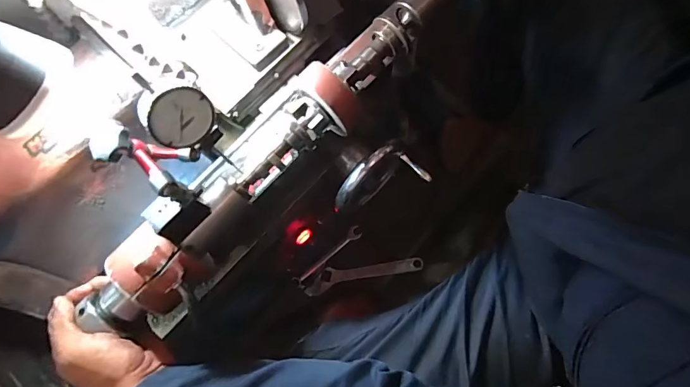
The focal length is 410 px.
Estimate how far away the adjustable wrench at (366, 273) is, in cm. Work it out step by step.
Edges: (301, 287), (421, 258)
Actual size parallel to the image plane ≈ 28.7 cm
Size in the image = √((421 - 301)² + (287 - 258)²) = 123 px
Depth = focal length · actual size / size in the image = 410 · 28.7 / 123 = 95.7 cm
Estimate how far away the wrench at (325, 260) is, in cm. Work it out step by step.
Edges: (299, 285), (359, 228)
Actual size parallel to the image plane ≈ 19.4 cm
Size in the image = √((359 - 299)² + (285 - 228)²) = 83 px
Depth = focal length · actual size / size in the image = 410 · 19.4 / 83 = 95.8 cm
